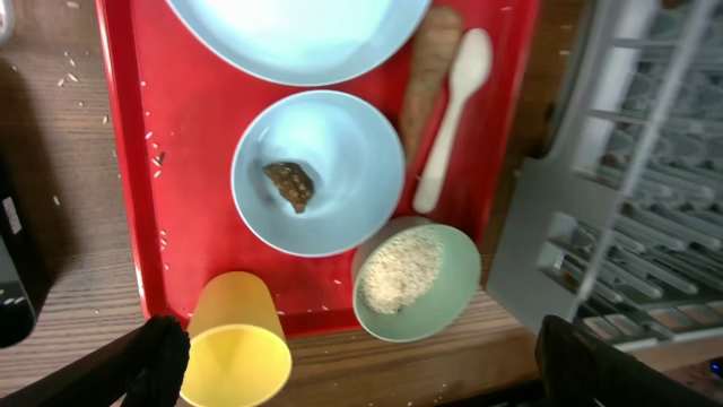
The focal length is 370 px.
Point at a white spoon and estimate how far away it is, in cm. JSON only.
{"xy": [472, 60], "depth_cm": 29.4}
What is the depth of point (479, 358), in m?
0.457
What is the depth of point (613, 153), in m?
0.282
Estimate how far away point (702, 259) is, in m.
0.436
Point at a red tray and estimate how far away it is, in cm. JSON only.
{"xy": [184, 96], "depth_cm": 25.0}
